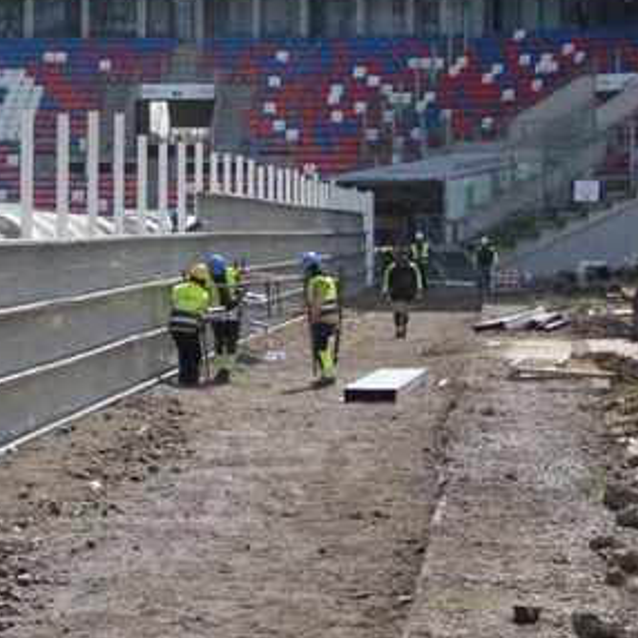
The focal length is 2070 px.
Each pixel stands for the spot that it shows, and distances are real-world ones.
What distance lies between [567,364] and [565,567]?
14.8m

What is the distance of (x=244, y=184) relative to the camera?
1295 inches

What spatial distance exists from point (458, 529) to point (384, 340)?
2076cm

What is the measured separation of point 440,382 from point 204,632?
15.1m

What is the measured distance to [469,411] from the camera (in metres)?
19.4

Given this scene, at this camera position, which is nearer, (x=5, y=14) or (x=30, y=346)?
(x=30, y=346)

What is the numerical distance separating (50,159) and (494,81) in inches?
522

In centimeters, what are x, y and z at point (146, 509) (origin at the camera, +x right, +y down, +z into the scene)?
(-109, 119, 1302)

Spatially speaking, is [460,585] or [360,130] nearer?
[460,585]

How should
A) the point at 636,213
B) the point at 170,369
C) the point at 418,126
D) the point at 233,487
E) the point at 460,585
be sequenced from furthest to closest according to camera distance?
the point at 418,126 > the point at 636,213 > the point at 170,369 > the point at 233,487 > the point at 460,585

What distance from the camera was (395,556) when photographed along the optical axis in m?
11.3

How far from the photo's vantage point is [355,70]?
2262 inches

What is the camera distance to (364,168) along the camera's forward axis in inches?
2094

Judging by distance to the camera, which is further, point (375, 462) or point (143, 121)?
point (143, 121)

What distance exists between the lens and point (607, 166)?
47651mm

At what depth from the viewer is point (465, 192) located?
48.2 m

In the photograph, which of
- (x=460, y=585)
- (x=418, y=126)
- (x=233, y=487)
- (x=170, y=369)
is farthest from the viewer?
(x=418, y=126)

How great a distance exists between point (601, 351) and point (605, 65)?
29.5 m

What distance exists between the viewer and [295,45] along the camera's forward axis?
59378mm

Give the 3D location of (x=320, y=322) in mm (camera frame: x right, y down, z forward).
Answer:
(12, 35, 22775)

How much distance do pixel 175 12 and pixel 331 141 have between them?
9.31 m

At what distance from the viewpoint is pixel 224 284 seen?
2393cm

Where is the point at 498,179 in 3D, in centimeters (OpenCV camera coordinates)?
(428, -333, 4927)
